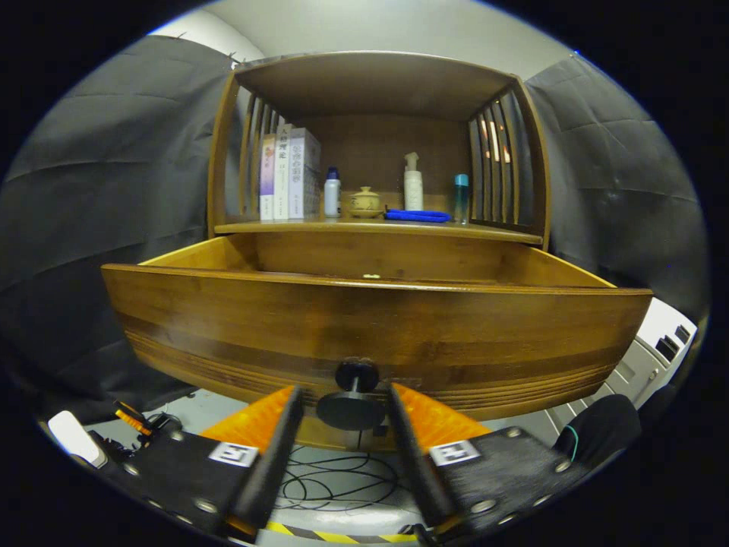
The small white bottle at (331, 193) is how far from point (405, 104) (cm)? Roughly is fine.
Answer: Approx. 35 cm
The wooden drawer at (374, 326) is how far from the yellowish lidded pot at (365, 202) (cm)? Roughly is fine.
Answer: Approx. 45 cm
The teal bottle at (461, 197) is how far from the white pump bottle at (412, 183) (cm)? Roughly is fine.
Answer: Approx. 12 cm
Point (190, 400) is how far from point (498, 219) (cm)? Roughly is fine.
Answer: Approx. 134 cm
